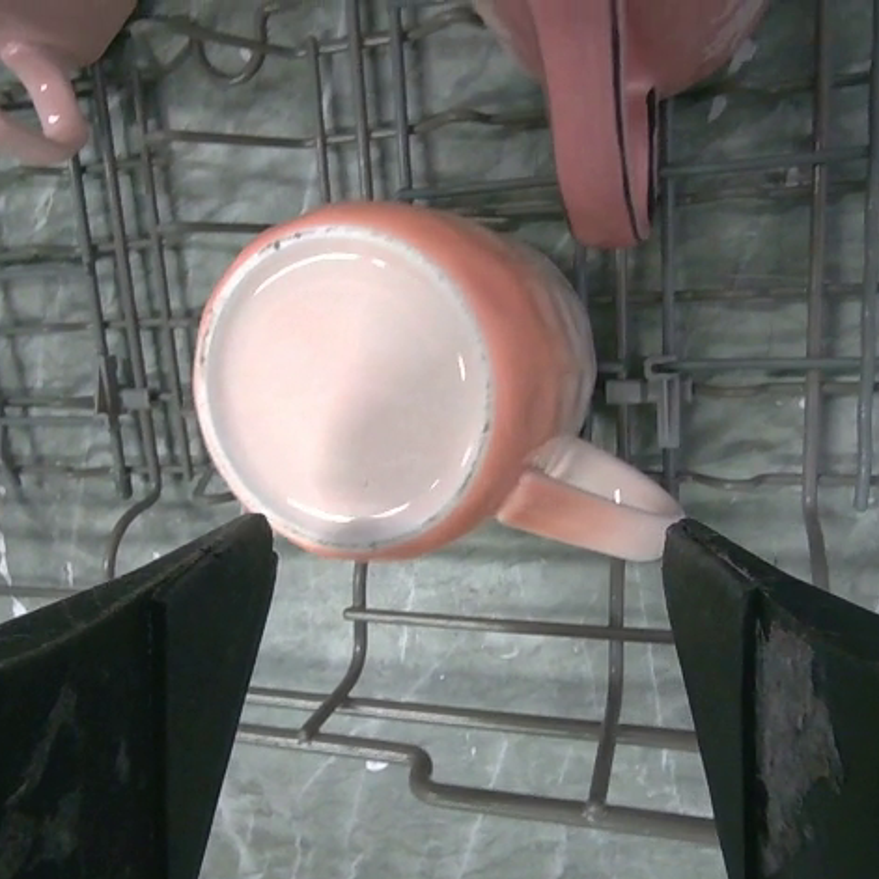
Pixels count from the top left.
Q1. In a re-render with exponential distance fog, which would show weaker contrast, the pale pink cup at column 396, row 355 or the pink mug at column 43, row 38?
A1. The pink mug.

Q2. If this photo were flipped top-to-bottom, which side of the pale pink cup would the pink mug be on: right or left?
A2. Left.

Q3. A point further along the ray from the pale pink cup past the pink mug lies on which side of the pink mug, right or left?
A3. Left.

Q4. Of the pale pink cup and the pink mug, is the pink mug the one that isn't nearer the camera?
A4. Yes.

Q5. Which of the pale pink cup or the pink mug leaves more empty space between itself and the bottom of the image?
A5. The pink mug.

